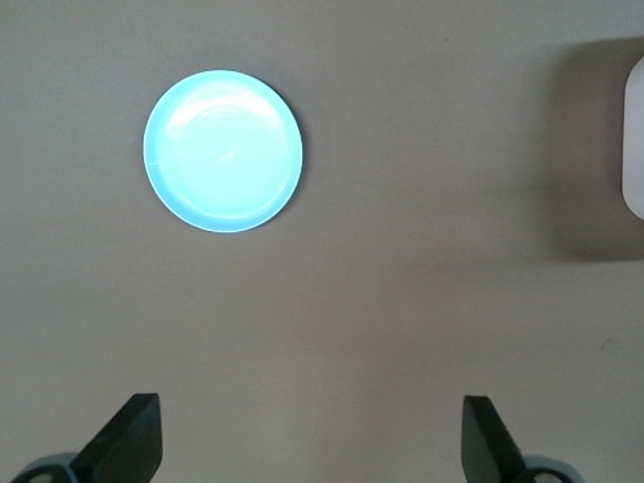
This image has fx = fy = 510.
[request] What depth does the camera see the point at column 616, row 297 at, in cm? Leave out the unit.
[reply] 61.2
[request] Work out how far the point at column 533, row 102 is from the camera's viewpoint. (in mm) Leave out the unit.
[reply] 570
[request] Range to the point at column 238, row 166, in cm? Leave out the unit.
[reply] 60.2
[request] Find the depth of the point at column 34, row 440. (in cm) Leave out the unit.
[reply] 70.9
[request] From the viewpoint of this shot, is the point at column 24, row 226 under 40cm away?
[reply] No.
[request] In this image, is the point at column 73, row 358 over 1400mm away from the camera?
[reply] No.
